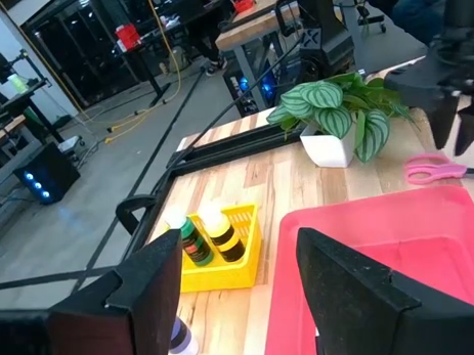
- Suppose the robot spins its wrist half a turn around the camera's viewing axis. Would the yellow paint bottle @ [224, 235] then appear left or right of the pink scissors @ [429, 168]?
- Right
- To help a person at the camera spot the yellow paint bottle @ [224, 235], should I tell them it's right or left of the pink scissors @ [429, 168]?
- Left
